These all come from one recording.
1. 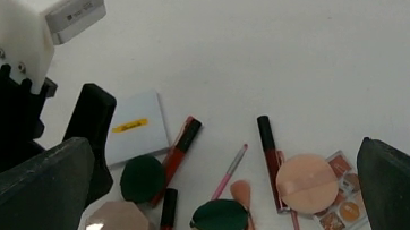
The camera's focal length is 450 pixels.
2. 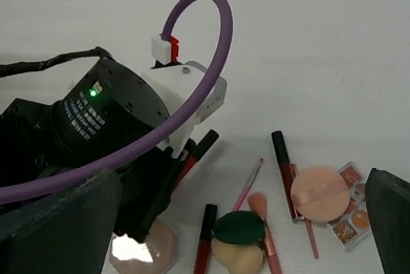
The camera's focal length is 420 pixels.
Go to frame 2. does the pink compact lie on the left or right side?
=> right
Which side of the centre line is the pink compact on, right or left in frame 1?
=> right
